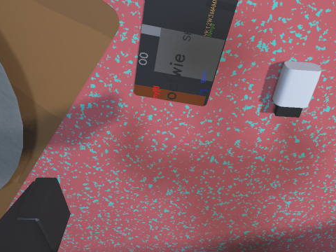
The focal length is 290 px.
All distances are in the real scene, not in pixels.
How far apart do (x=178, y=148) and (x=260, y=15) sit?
11.9 cm

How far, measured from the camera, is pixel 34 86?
0.211m

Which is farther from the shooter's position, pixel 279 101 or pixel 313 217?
pixel 313 217

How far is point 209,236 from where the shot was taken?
32.0cm

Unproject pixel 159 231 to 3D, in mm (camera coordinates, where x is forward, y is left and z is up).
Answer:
(316, 9, -113)

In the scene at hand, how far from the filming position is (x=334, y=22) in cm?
17.8

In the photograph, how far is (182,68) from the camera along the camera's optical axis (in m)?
0.199

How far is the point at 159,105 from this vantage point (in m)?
0.219

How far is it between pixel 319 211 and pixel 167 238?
0.531 feet

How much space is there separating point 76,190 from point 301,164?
205mm

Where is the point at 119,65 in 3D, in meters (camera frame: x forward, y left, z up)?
(0.200, 0.033, 0.041)

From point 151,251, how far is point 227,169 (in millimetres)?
153

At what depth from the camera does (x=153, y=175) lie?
26.4cm

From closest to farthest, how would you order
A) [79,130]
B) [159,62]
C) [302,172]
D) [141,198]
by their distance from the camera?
[159,62]
[79,130]
[302,172]
[141,198]

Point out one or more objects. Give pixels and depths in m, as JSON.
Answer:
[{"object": "plug", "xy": [295, 87], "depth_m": 0.192}, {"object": "card", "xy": [182, 48], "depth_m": 0.191}]

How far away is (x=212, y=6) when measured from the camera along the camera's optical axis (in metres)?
0.174

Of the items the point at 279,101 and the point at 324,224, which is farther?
the point at 324,224

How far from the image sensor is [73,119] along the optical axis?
9.01 inches
